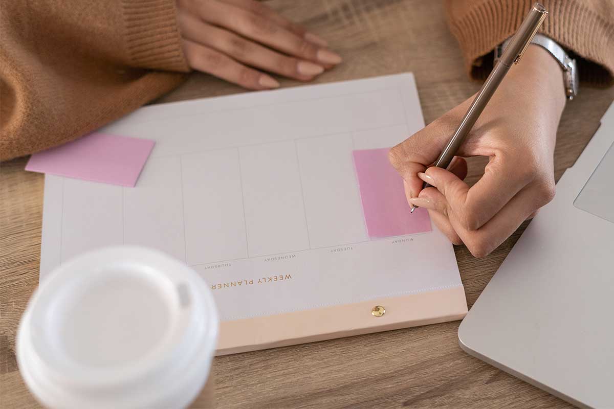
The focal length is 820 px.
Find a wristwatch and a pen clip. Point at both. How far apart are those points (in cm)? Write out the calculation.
Wristwatch: pixel (557, 56), depth ≈ 57.7 cm
Pen clip: pixel (532, 33), depth ≈ 46.7 cm
Offset across the image ≈ 4.9 cm
Depth offset = 57.7 − 46.7 = 11.0 cm
Straight-line distance = √(offset across the image² + depth offset²) = √(4.9² + 11.0²) = 12.0 cm
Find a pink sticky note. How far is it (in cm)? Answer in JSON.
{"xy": [95, 159], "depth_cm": 58.4}
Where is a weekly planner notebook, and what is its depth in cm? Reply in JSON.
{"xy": [277, 211], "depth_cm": 55.5}
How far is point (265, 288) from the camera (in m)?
0.527
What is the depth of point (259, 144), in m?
0.584
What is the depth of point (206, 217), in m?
0.554
